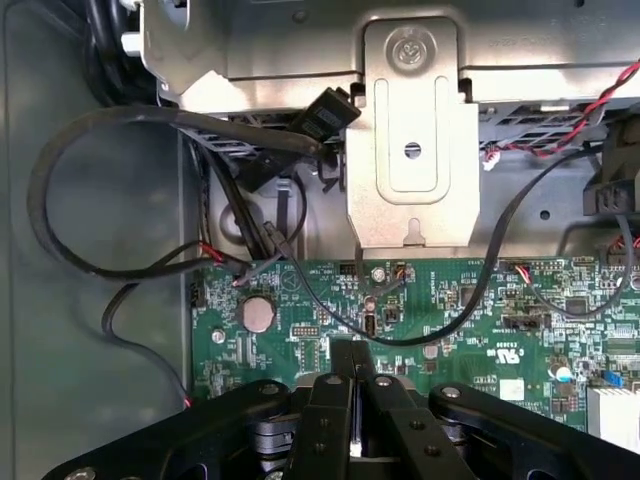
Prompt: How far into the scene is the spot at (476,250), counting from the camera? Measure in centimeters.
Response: 23.4

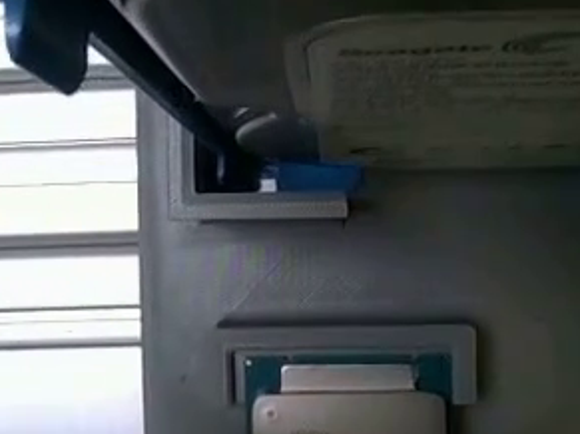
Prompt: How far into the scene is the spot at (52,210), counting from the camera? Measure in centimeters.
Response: 19.0

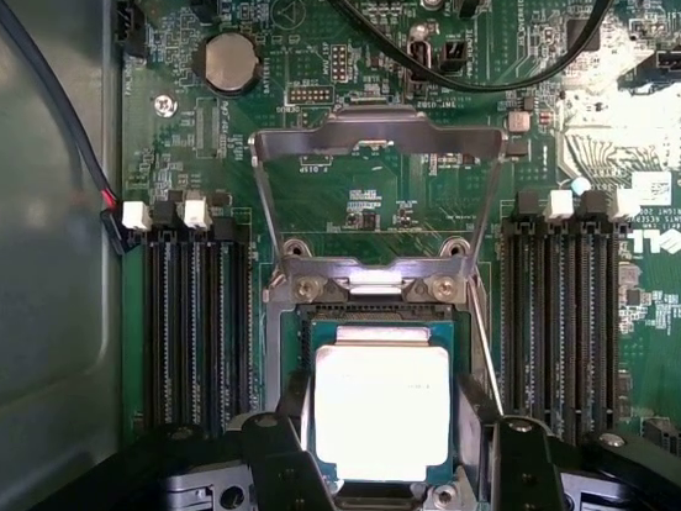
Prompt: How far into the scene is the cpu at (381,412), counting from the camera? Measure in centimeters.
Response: 14.0

